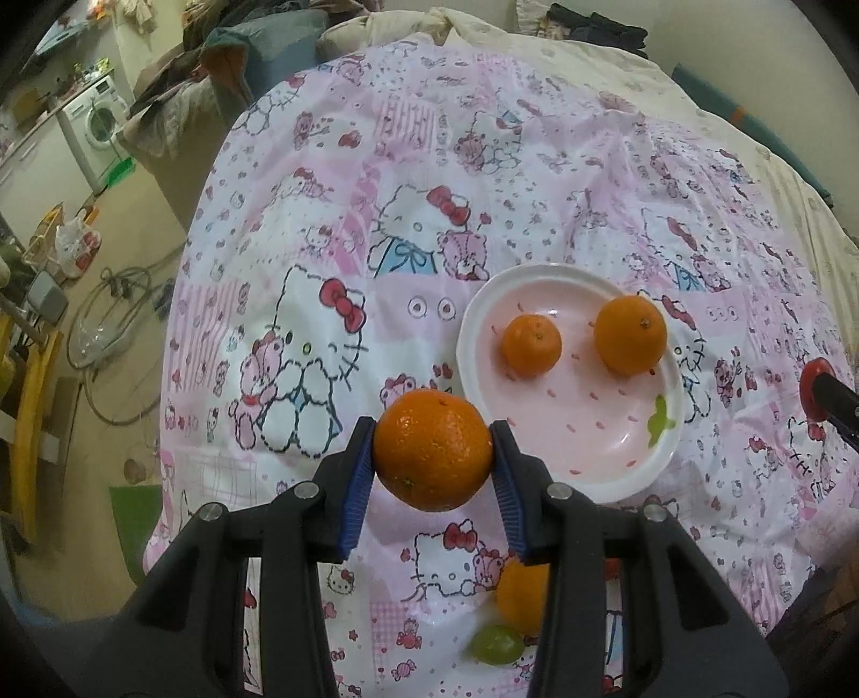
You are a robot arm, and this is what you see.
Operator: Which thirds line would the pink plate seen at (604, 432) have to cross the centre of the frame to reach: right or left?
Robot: left
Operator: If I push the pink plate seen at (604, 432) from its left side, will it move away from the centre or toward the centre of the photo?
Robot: away from the centre
